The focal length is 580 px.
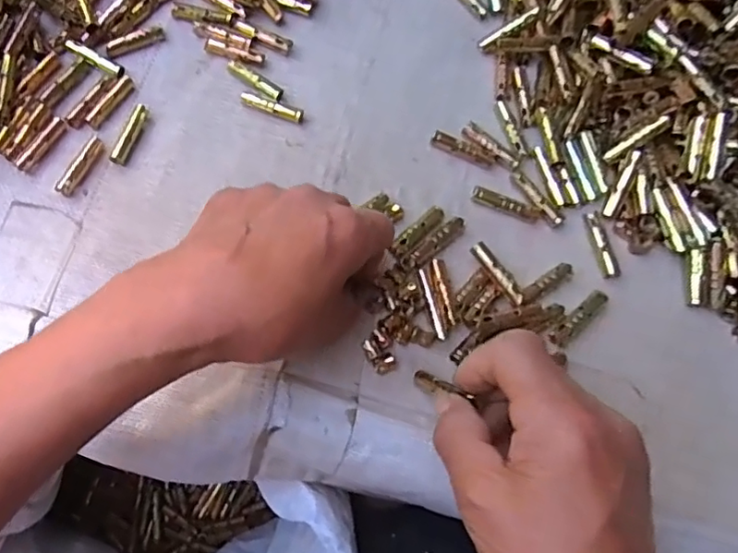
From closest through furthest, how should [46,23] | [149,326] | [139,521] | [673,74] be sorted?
[149,326], [46,23], [673,74], [139,521]

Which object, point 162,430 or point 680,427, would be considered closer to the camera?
point 162,430

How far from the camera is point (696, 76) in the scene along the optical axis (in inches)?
14.87

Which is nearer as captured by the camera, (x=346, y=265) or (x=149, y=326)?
(x=149, y=326)

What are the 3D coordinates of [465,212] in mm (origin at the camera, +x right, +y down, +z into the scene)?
(53, -38, 358)

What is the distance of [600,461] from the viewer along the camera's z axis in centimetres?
23.2

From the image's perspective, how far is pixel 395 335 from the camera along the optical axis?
0.322m

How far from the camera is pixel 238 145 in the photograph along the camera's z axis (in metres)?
0.342

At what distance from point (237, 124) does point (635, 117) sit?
9.40 inches

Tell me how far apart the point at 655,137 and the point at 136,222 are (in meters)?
0.308

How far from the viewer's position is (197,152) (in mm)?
335

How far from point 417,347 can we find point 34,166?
244 millimetres

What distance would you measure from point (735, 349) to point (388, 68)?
255 mm

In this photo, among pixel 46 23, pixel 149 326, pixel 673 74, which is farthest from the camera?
pixel 673 74

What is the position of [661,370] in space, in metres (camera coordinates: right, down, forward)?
(0.155, 0.051, 0.355)

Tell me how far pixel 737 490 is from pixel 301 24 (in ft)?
1.179

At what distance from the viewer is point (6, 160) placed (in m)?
0.304

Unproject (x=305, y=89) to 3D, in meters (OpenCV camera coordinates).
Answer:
(-0.043, -0.120, 0.364)

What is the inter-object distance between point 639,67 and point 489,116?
9.0cm

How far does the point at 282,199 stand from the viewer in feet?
0.847

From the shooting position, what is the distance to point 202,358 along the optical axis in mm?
214

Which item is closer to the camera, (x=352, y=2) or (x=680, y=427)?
(x=680, y=427)

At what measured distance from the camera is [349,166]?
352 millimetres
